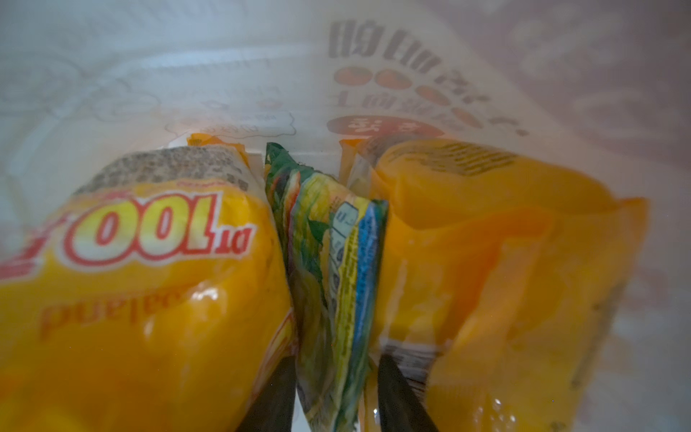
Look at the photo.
[request] How far into the scene is pixel 75,253, counting from the camera in m? Return JSON.
[reply] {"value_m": 0.064}
[request] What distance is pixel 62,258 from the camera at in m? Return JSON.
[reply] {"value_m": 0.064}
[request] How far apart are pixel 367,338 and pixel 361,273 in real space, point to point in m? Return JSON.
[reply] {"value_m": 0.022}
[request] Quick check: how far is pixel 62,258 from pixel 194,295 in m? Return JSON.
[reply] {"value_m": 0.035}
[request] Where along the depth axis is pixel 361,273, counting from the camera in m? Return JSON.
[reply] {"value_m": 0.078}
